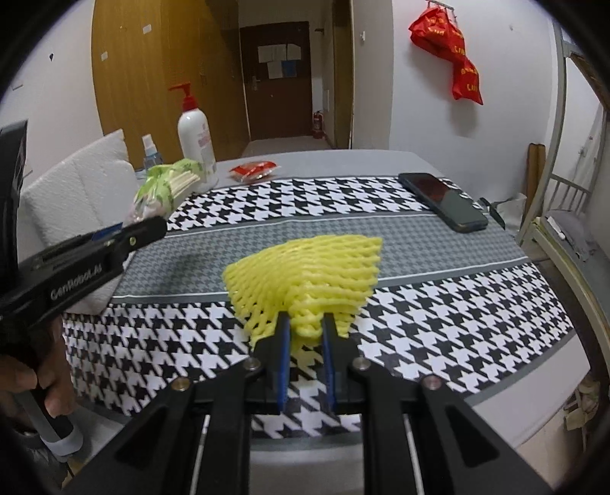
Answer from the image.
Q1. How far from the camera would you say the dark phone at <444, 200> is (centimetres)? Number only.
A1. 29.7

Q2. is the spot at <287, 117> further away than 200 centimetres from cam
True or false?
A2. true

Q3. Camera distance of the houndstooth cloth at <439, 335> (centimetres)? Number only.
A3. 16.0

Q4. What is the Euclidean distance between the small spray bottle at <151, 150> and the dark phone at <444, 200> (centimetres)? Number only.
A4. 50.8

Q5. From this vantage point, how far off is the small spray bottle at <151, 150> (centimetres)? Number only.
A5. 32.9

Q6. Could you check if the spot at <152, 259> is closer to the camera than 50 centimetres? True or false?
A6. true

